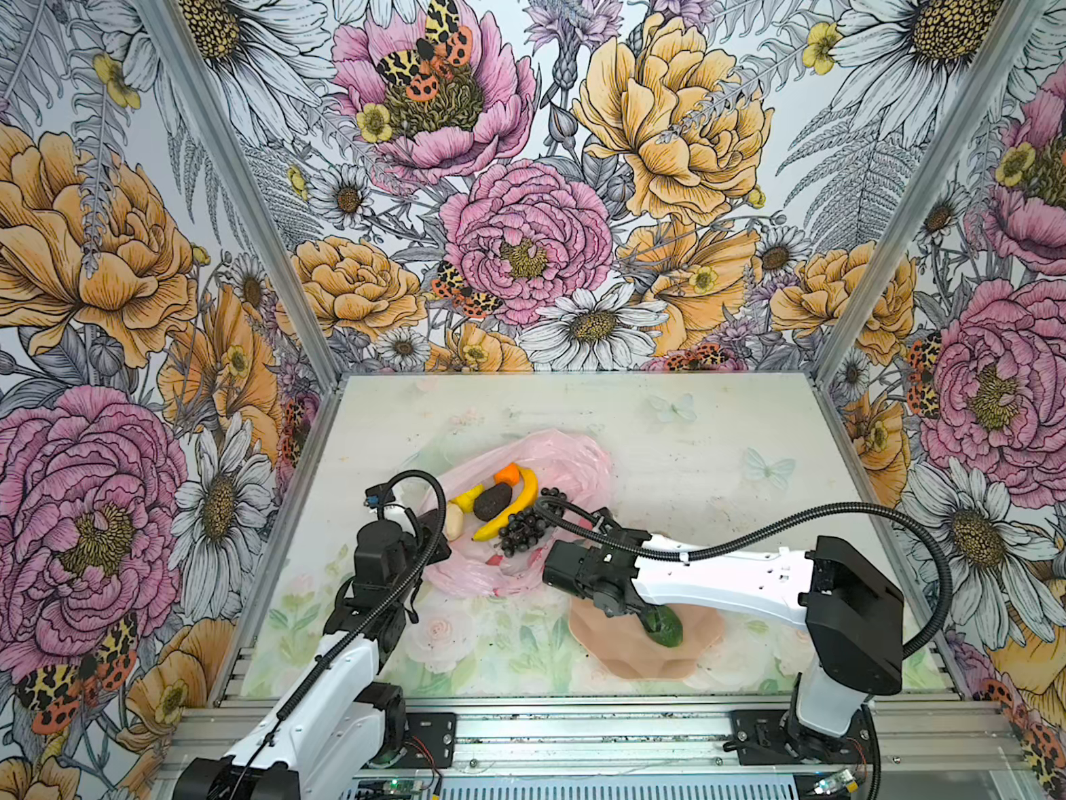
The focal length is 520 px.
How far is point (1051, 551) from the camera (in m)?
0.706
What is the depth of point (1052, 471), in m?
0.705
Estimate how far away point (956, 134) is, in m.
0.835
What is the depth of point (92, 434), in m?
0.629
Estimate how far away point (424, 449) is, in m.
1.108
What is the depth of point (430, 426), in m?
1.155
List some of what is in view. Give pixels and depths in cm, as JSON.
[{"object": "yellow fake lemon", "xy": [466, 500], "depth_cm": 95.7}, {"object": "white vented cable duct", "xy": [451, 792], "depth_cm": 71.8}, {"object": "dark brown fake fruit", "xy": [489, 502], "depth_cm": 95.6}]
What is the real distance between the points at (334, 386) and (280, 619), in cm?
58.1
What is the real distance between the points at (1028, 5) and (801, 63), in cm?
28.8
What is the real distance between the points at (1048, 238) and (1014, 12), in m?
0.321
